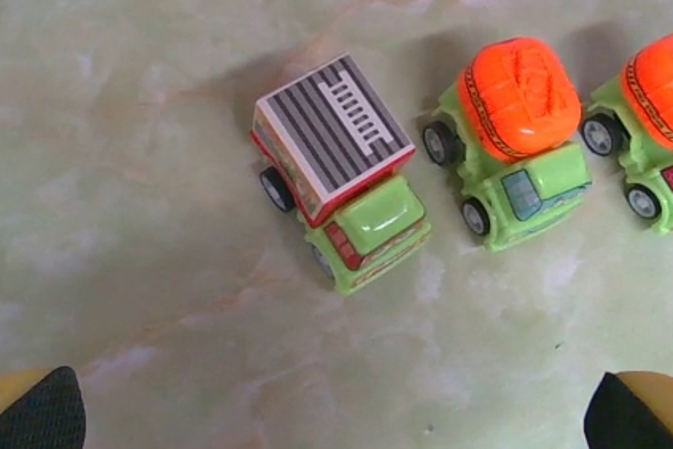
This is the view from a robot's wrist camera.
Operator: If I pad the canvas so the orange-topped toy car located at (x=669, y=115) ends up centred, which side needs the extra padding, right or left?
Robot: right
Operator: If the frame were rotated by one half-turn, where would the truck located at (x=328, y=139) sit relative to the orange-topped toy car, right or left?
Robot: right
